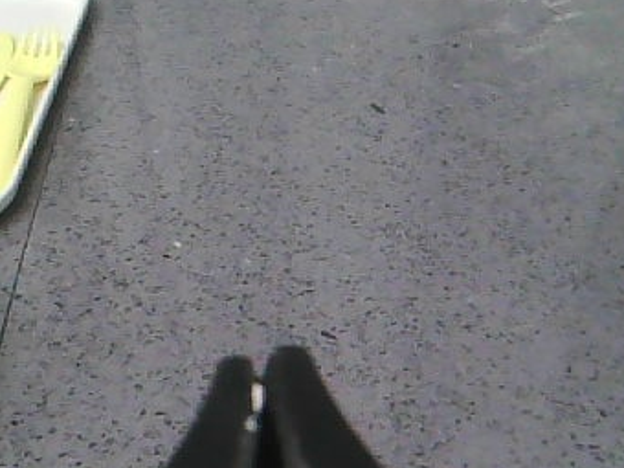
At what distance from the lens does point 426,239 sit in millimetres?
404

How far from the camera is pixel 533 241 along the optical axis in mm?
408

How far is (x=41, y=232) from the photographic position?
38.8 centimetres

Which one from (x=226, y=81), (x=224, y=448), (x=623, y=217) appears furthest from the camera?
(x=226, y=81)

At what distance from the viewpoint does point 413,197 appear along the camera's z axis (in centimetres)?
42.8

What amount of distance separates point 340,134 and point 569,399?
188mm

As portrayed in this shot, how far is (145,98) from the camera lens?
0.482 m

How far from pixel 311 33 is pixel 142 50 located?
0.350 feet

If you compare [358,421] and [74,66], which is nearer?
[358,421]

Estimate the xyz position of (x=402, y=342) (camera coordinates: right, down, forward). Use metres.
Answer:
(0.034, 0.041, 0.352)

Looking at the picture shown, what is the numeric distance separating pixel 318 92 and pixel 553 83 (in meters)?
0.137

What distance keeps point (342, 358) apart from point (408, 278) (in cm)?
5.6

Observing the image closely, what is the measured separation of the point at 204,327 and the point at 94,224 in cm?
8.1

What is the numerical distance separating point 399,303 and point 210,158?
0.422 feet

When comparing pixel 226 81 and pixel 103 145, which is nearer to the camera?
pixel 103 145

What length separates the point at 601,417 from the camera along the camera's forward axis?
33.1cm

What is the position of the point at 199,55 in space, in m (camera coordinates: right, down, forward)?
(-0.066, -0.105, 0.524)

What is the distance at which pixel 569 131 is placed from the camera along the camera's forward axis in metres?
0.484

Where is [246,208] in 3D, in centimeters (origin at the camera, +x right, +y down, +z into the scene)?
(-3.0, -1.2, 41.2)

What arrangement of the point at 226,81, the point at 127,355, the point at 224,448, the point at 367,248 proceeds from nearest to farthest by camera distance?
1. the point at 224,448
2. the point at 127,355
3. the point at 367,248
4. the point at 226,81

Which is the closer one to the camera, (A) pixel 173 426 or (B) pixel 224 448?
(B) pixel 224 448

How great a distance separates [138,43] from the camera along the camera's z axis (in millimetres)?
532

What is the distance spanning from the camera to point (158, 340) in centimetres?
34.4
